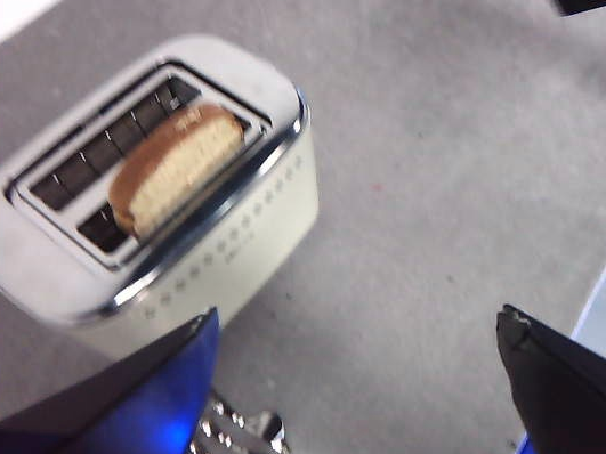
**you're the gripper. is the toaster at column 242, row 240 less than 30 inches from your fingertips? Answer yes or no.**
yes

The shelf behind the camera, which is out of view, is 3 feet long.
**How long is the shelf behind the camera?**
3 feet.

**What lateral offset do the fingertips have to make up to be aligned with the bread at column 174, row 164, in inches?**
left 4.6 inches

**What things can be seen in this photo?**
A toaster, bread, a grey surface and gripper fingers.

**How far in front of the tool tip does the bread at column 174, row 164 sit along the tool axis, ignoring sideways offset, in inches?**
8.1 inches

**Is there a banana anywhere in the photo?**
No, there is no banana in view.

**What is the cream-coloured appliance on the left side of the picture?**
A toaster.

